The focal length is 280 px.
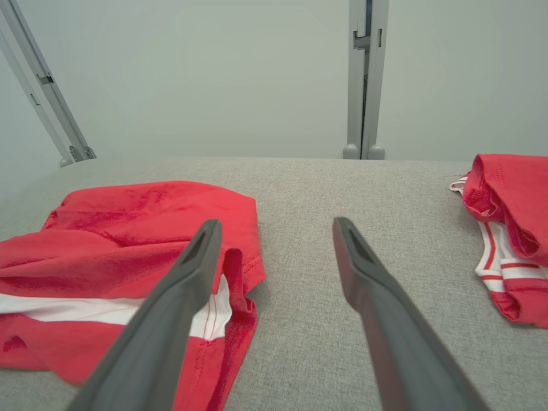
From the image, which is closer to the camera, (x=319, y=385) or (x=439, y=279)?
(x=319, y=385)

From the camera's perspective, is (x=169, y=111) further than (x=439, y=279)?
Yes

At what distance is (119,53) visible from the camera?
2.615 ft

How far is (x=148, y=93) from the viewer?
33.32 inches

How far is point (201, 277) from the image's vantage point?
0.08 m

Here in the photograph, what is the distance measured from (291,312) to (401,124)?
2.047ft

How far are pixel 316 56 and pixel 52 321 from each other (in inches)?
27.05

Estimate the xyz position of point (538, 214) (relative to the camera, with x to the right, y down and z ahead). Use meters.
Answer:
(0.209, 0.007, 0.222)

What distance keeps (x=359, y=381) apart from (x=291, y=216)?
16.9cm

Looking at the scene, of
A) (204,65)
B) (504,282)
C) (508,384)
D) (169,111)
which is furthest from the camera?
(169,111)

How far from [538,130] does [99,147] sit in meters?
1.31

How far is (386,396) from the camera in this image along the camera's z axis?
0.213 ft

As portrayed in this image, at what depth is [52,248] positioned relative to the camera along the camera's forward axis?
0.876ft

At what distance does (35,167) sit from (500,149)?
1290mm

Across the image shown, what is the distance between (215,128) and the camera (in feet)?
2.80

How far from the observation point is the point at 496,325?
0.19 metres

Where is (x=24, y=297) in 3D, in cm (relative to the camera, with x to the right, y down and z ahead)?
(-21.9, 8.1, 23.7)

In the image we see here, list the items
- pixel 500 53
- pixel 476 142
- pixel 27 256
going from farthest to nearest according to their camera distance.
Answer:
pixel 476 142 → pixel 500 53 → pixel 27 256

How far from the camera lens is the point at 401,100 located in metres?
0.66

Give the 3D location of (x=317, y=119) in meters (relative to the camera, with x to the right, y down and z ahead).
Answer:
(0.114, -0.228, 0.749)

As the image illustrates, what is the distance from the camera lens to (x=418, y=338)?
65 millimetres

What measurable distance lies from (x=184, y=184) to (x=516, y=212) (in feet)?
0.98

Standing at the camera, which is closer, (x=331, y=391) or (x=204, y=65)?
(x=331, y=391)
